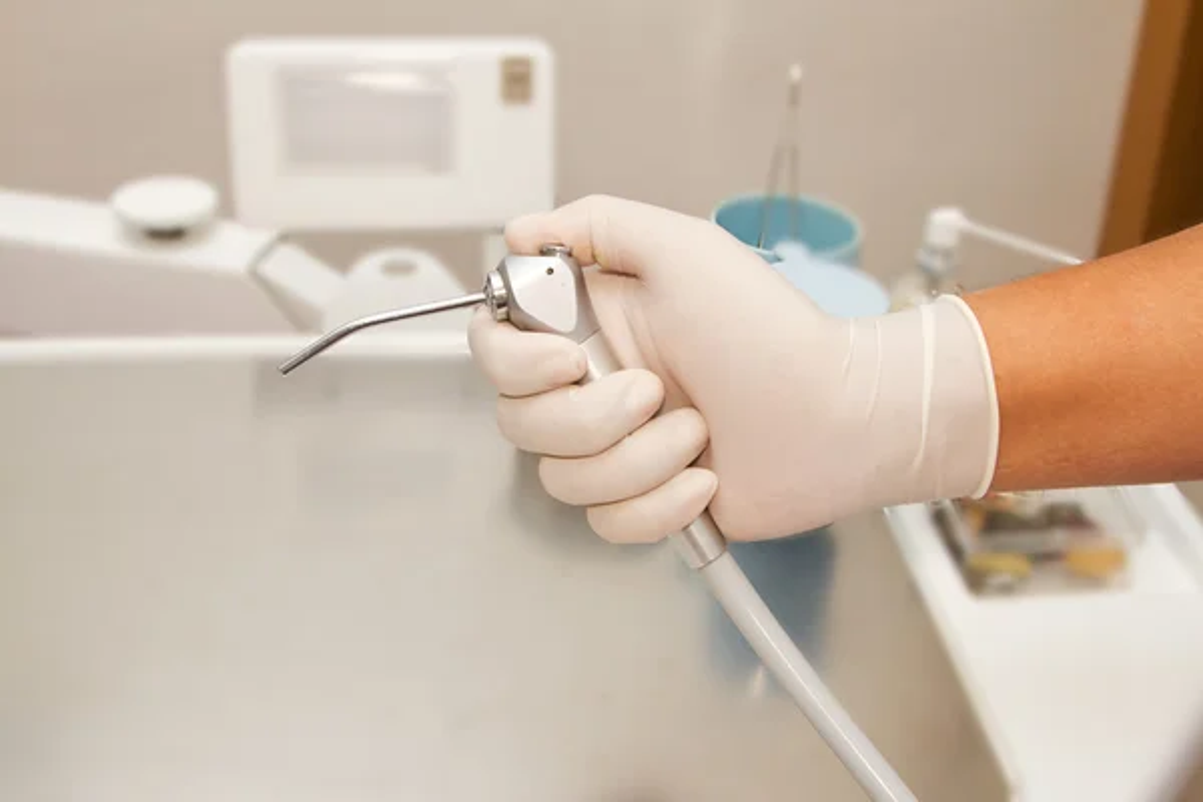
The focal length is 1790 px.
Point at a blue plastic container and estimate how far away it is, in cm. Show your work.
Pixel: (782, 219)
Endpoints: (714, 209), (861, 239)
Size in the image = sqrt((861 - 714)**2 + (239 - 209)**2) = 150 px
Actual size ~ 7.6 cm
Distance from the camera = focal length * actual size / size in the image = 1790 * 7.6 / 150 = 90.7 cm
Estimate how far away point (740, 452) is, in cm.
66.5
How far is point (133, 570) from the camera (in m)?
0.807
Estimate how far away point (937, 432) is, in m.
0.651
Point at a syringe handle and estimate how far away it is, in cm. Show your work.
Pixel: (704, 526)
Endpoints: (588, 339), (710, 562)
Size in the image = sqrt((710 - 588)**2 + (562 - 339)**2) = 254 px
Actual size ~ 9.4 cm
Distance from the camera = focal length * actual size / size in the image = 1790 * 9.4 / 254 = 66.2 cm
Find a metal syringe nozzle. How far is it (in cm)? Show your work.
Pixel: (373, 323)
Endpoints: (281, 365), (484, 293)
Size in the image = sqrt((484 - 281)**2 + (365 - 293)**2) = 215 px
Actual size ~ 7.7 cm
Distance from the camera = focal length * actual size / size in the image = 1790 * 7.7 / 215 = 64.1 cm
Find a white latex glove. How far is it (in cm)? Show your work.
Pixel: (734, 389)
Endpoints: (470, 337), (995, 438)
Size in the image = sqrt((995 - 470)**2 + (438 - 337)**2) = 535 px
Actual size ~ 19.6 cm
Distance from the camera = focal length * actual size / size in the image = 1790 * 19.6 / 535 = 65.6 cm
